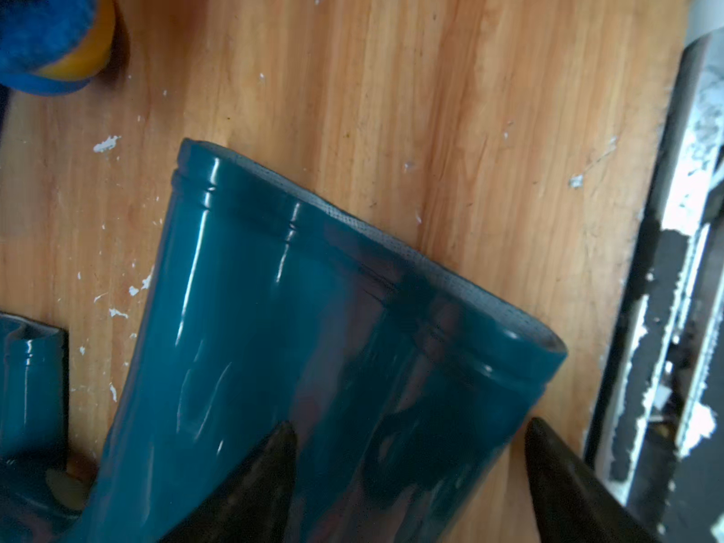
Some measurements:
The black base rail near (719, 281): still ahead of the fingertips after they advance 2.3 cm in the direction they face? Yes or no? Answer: No
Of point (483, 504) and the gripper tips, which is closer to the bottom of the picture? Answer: Point (483, 504)
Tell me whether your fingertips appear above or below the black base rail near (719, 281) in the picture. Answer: Below
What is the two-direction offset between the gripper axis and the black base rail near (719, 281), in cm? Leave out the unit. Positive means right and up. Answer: [8.7, 4.6]
